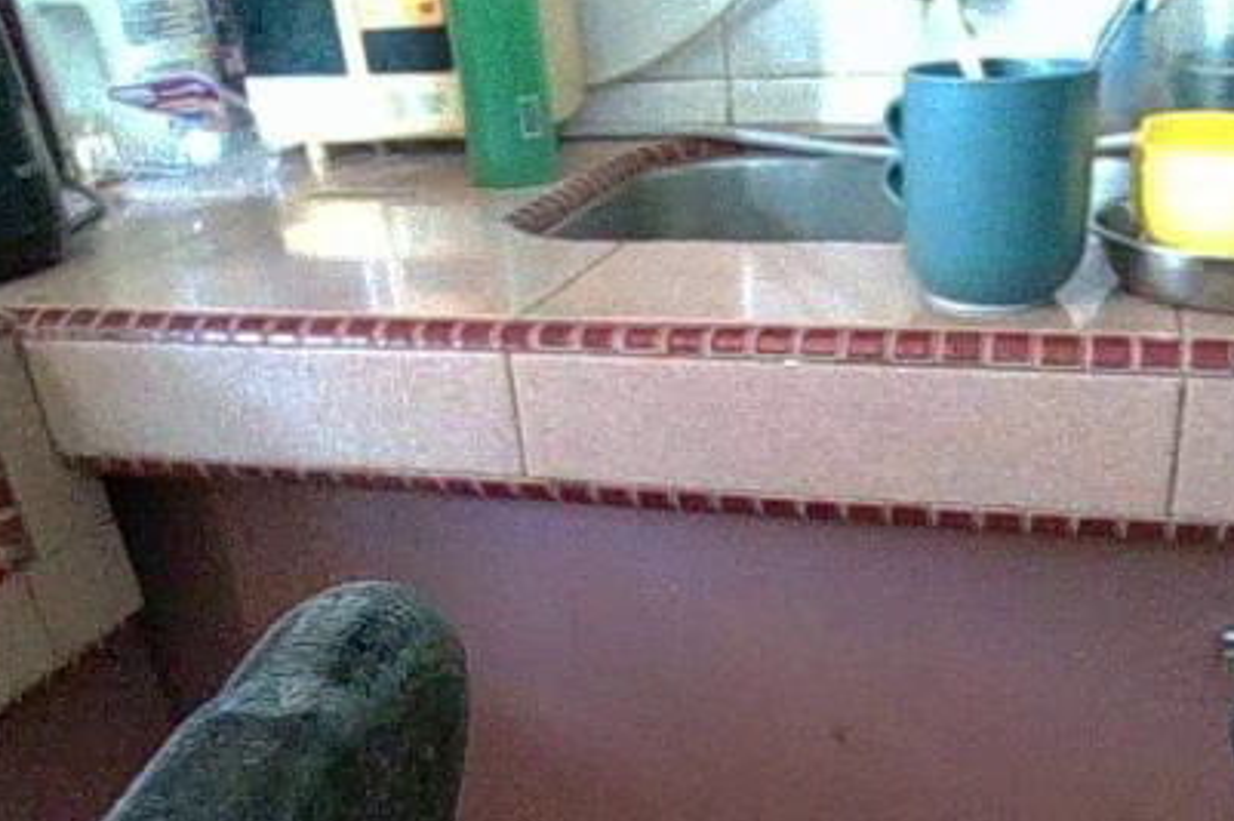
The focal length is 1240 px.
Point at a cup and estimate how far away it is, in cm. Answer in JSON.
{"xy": [995, 179], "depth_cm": 48.3}
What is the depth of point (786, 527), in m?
0.600
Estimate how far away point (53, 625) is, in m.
0.625
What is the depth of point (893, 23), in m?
0.948
